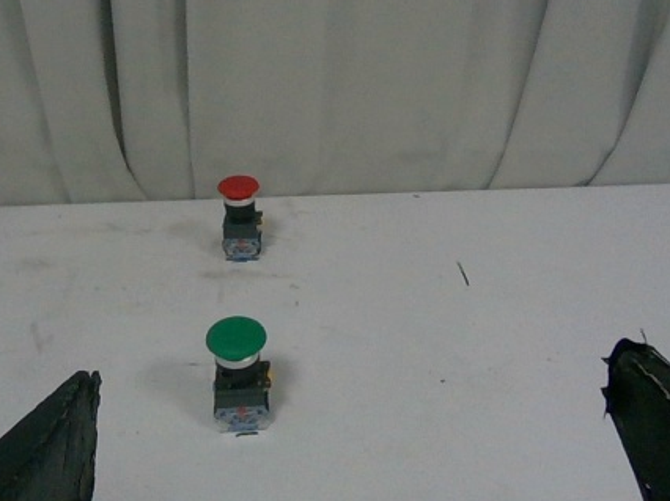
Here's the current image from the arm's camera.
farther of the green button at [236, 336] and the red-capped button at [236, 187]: the red-capped button
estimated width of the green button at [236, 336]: 3.6 cm
